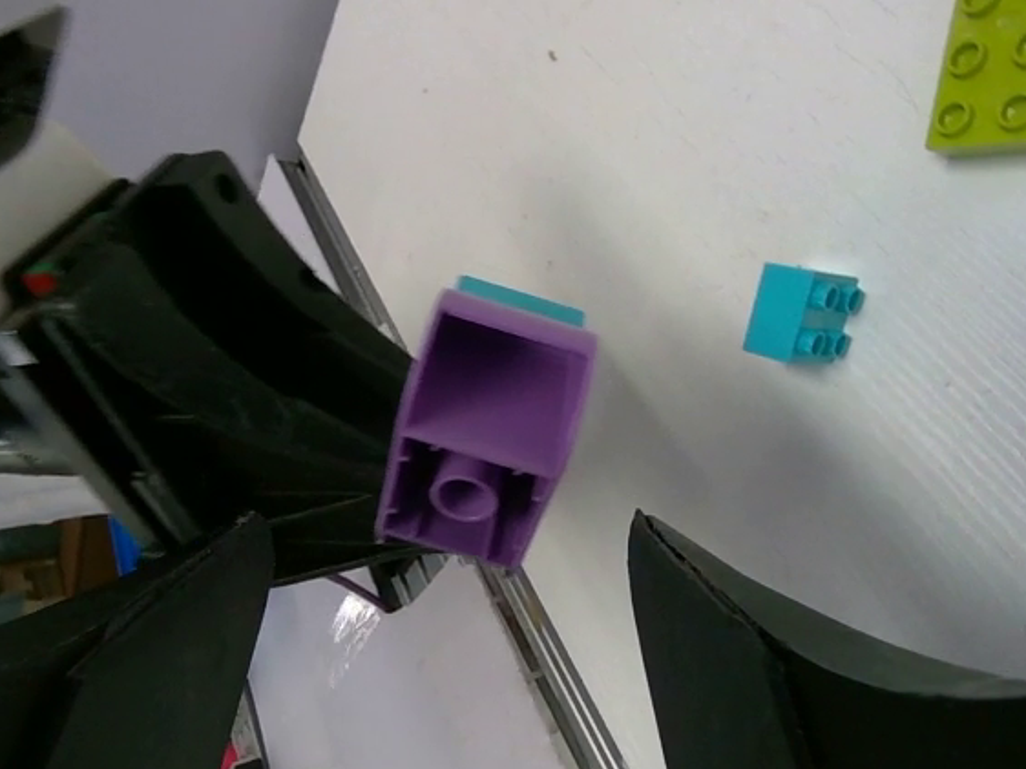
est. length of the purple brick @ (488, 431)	2 inches
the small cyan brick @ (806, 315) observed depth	9 inches
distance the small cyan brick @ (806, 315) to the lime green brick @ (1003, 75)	3 inches
